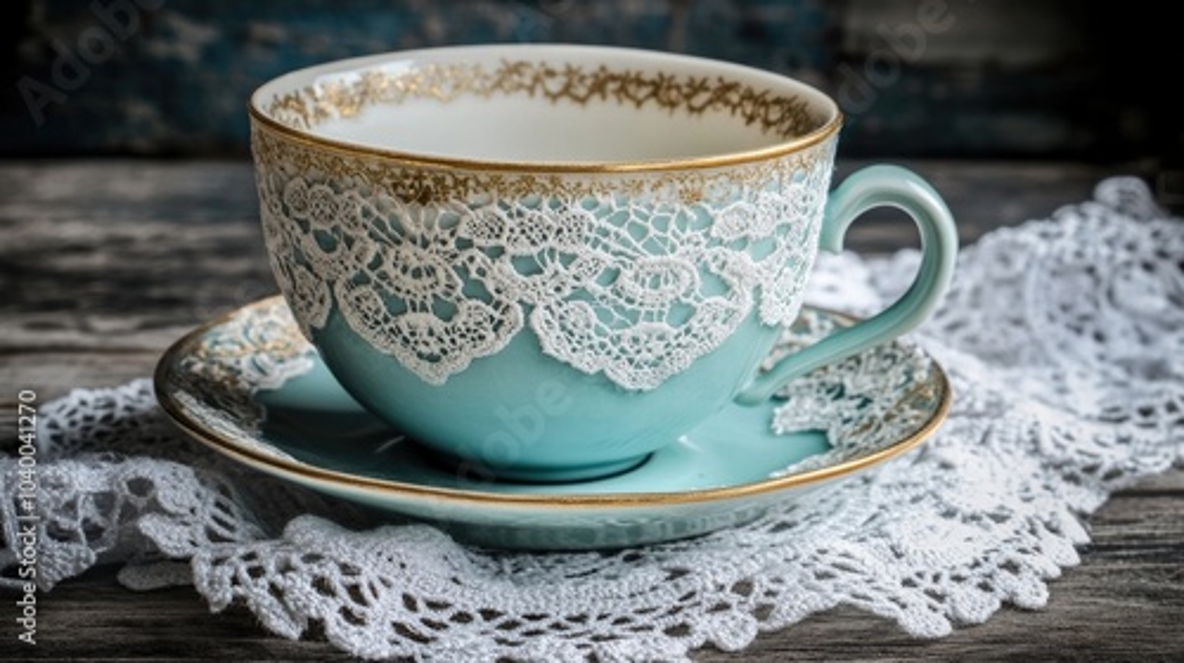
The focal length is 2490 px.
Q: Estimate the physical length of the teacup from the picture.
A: About 117 millimetres, I think.
